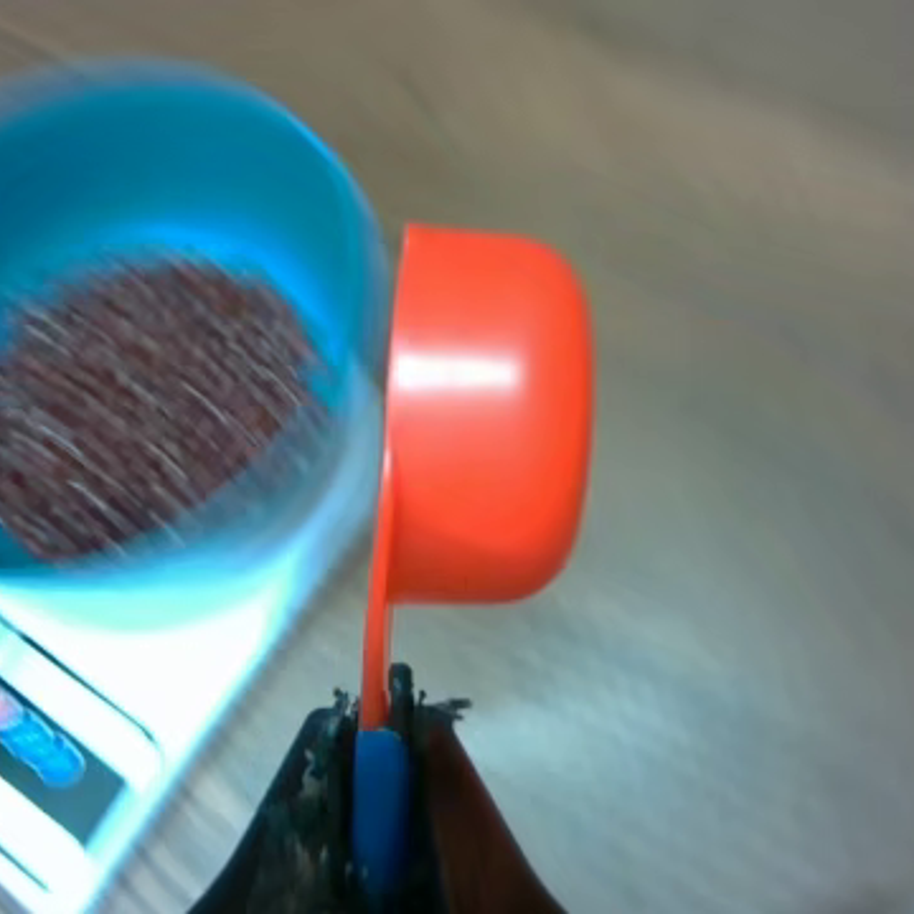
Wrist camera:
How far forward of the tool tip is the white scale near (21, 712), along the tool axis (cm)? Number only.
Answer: 13.6
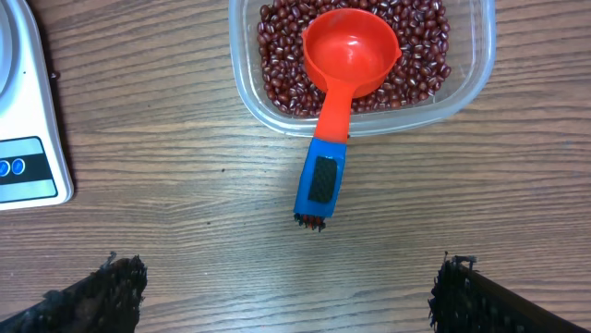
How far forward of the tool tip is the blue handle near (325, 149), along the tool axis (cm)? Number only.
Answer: 9.3
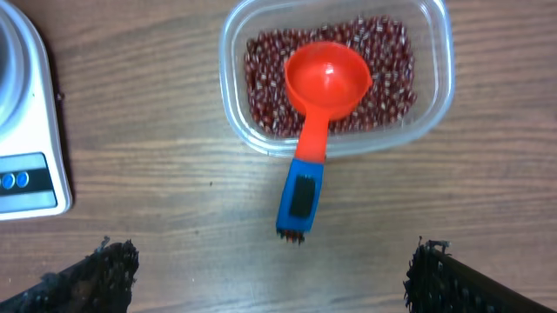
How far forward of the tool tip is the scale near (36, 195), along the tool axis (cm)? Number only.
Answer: 15.6
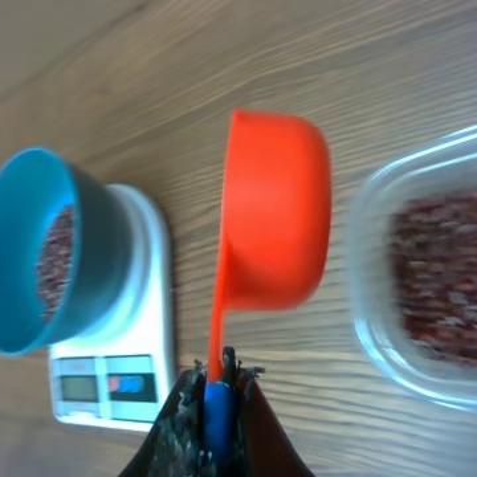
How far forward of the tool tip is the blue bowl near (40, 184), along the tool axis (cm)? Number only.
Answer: 30.7
